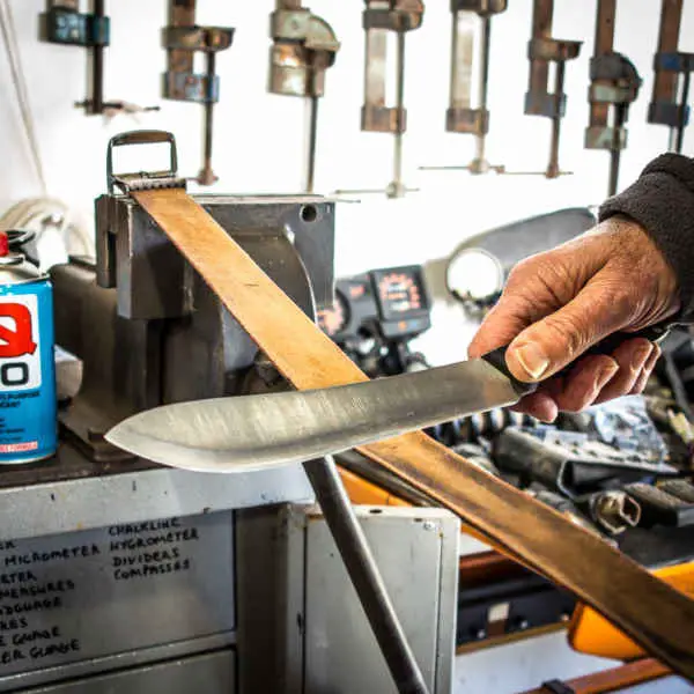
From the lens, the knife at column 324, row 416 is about 861 mm away.
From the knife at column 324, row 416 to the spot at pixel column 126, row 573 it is 351 mm.
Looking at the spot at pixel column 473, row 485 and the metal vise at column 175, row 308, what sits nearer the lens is the spot at pixel column 473, row 485.
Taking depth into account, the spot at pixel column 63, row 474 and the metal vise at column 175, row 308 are 152 mm apart.
